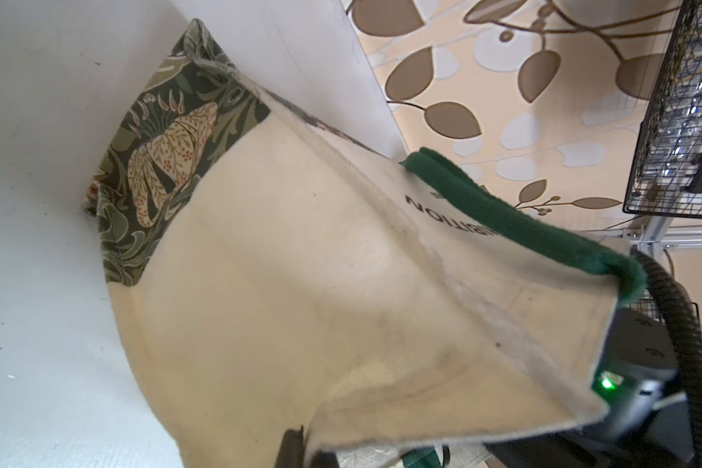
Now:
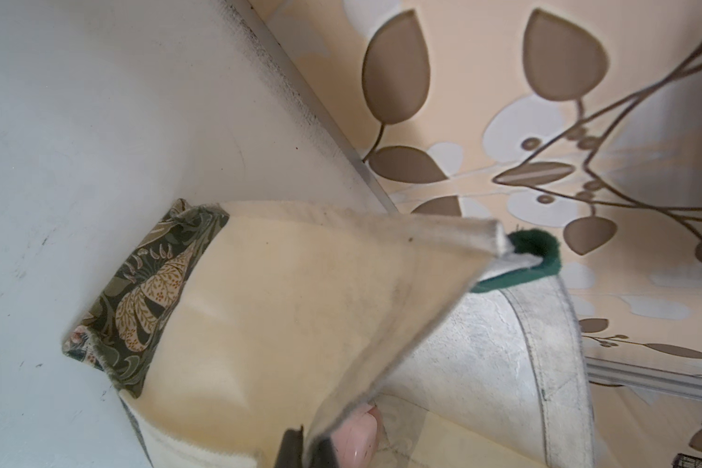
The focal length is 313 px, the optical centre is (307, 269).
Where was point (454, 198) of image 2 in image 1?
[428, 51]
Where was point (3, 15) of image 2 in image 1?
out of view
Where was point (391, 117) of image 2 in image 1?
out of view
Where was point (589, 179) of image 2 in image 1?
[543, 2]
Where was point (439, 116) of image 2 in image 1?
out of view
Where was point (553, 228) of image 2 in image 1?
[510, 75]
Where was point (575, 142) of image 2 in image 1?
out of view
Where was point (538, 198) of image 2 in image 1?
[501, 36]
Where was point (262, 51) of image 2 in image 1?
out of view
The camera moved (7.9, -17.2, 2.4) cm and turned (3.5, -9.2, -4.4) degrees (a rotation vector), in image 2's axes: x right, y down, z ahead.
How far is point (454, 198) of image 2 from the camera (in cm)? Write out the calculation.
Match in image 1: (428, 51)
Lens distortion: small, but non-square pixels can throw off triangulation
Depth ~ 43.0 cm
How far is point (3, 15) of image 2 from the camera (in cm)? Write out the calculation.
Match in image 1: out of view, so can't triangulate
Depth ~ 18.1 cm
